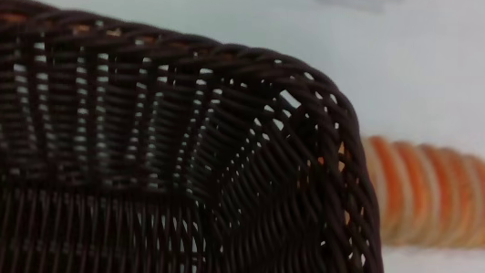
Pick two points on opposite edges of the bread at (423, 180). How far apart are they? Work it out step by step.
True size ≈ 5.7 cm
Edge pixels: (423, 144), (423, 246)
Apparent size = 246 − 144 = 102 px
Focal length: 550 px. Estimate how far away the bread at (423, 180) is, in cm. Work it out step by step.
Depth = focal length × true size ÷ apparent size = 550 × 5.7 ÷ 102 = 30.7 cm
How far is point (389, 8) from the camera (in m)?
0.437
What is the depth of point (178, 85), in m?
0.224
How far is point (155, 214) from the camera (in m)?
0.278
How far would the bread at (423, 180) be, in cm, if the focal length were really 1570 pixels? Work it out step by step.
Depth = focal length × true size ÷ apparent size = 1570 × 5.7 ÷ 102 = 87.7 cm
